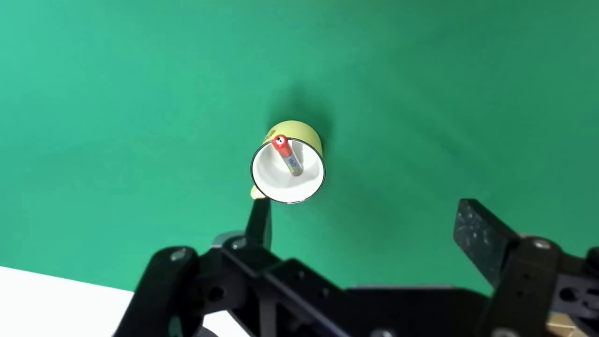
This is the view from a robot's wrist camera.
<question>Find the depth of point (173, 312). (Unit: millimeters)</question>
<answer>86</answer>
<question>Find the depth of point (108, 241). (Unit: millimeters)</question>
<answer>612</answer>
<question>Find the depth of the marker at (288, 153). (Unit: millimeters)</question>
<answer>435</answer>
